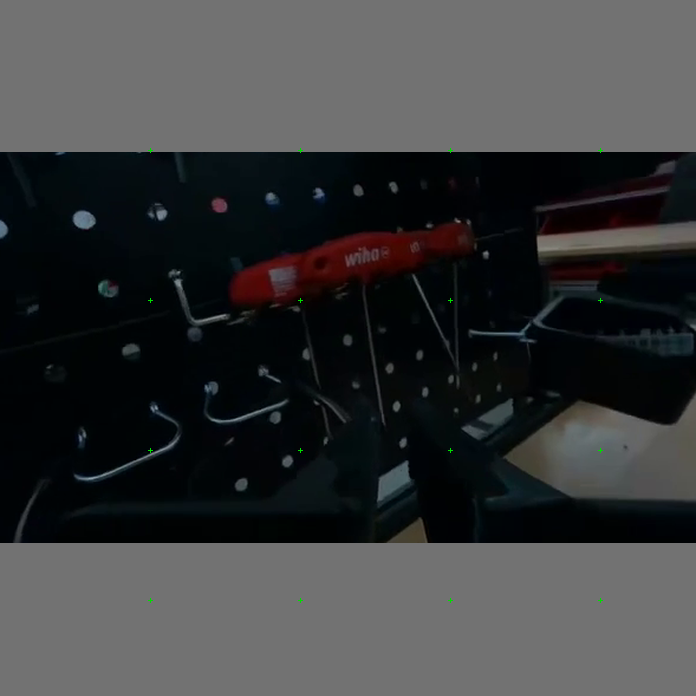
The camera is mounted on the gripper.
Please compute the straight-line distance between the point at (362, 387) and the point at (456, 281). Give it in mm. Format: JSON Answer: {"value_mm": 124}
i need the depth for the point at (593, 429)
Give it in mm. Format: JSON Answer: {"value_mm": 368}
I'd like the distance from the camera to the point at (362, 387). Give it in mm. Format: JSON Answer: {"value_mm": 281}
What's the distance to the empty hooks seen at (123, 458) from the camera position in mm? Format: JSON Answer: {"value_mm": 198}
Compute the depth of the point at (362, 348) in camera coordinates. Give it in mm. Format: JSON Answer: {"value_mm": 277}
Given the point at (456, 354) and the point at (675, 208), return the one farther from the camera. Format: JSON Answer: {"value": "point at (675, 208)"}
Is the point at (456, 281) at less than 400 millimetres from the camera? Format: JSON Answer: {"value": true}
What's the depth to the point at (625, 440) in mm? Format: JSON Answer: {"value_mm": 341}
